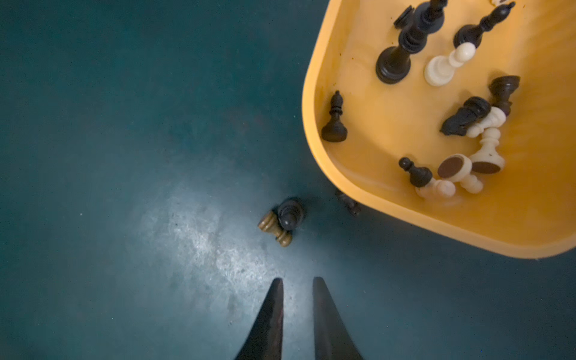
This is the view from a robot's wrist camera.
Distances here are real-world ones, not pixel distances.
> I'm wondering how far the point at x=143, y=119 is from the point at x=317, y=208. Reply in plain English.
A straight line from the point at x=317, y=208 to the point at x=143, y=119 would be 16.2 cm long.
> Could you estimate how far the point at x=116, y=76 is from the camera? Reply in plain English.
The camera sees the point at x=116, y=76 at a depth of 17.0 cm.
> Camera-to-point at x=423, y=156 range? Reply in plain English.
The point at x=423, y=156 sits 16.4 cm from the camera.
> Guess how far the point at x=317, y=208 is from the lens. Reply in plain English.
The point at x=317, y=208 is at a depth of 16.8 cm.
> For the log: distance between the point at x=452, y=274 and the point at x=493, y=300? Reply in plain English.
The point at x=493, y=300 lies at a distance from the point at x=452, y=274 of about 4.0 cm.
> From the viewpoint of this shot, is the point at x=452, y=274 under 9.6 cm away? (Y/N)
N
> If I drew a straight line from the point at x=322, y=275 to the point at x=116, y=76, how long would it be? Reply in plain English.
The vector from the point at x=322, y=275 to the point at x=116, y=76 has a length of 23.3 cm.
